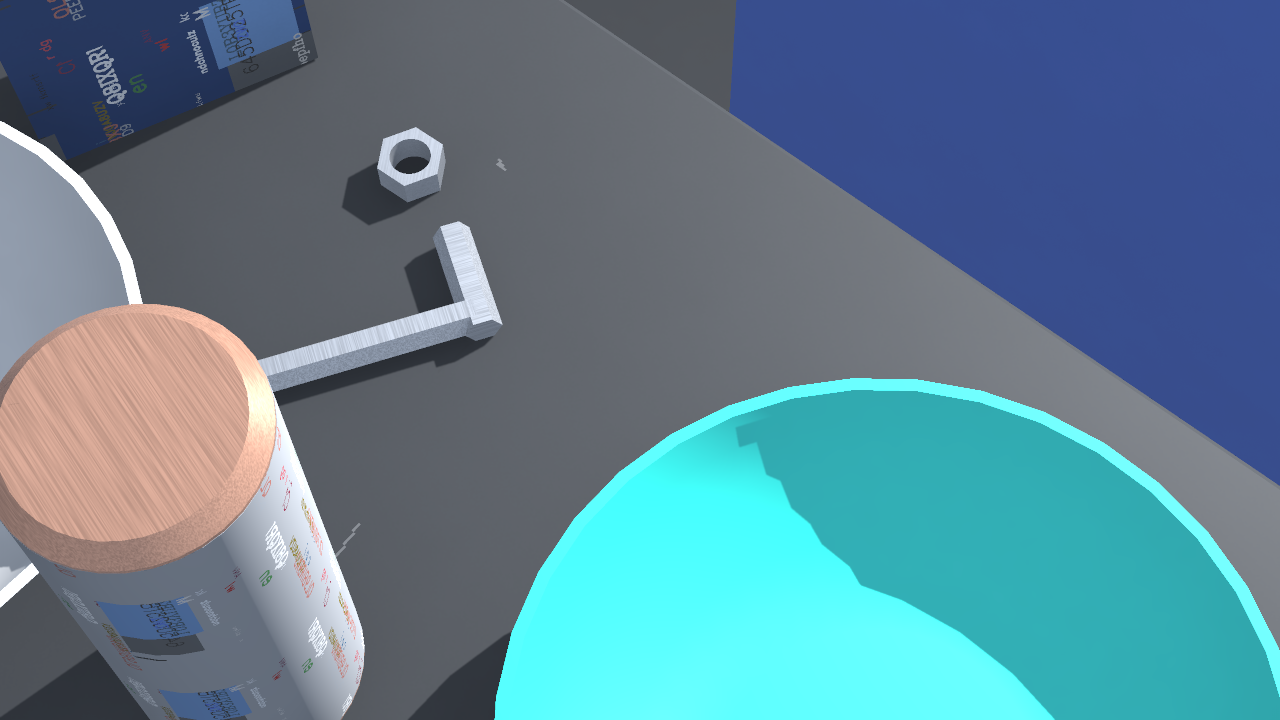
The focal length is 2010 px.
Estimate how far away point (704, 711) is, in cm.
46.6
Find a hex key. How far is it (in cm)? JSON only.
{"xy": [405, 332], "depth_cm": 50.7}
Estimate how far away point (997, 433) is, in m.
0.470
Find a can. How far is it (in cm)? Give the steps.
Position in the image: (177, 518)
Endpoints: (45, 580), (306, 481)
Size in pixels = sqrt((306 - 45)**2 + (580 - 481)**2) = 279 px
Physical size ~ 5.1 cm
Distance = focal length * physical size / size in pixels = 2010 * 5.1 / 279 = 36.7 cm
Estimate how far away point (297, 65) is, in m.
0.553
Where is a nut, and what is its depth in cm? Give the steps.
Position in the image: (406, 149)
Endpoints: (379, 176), (443, 153)
Size in pixels = sqrt((443 - 379)**2 + (176 - 153)**2) = 68 px
Physical size ~ 1.8 cm
Distance = focal length * physical size / size in pixels = 2010 * 1.8 / 68 = 53.2 cm
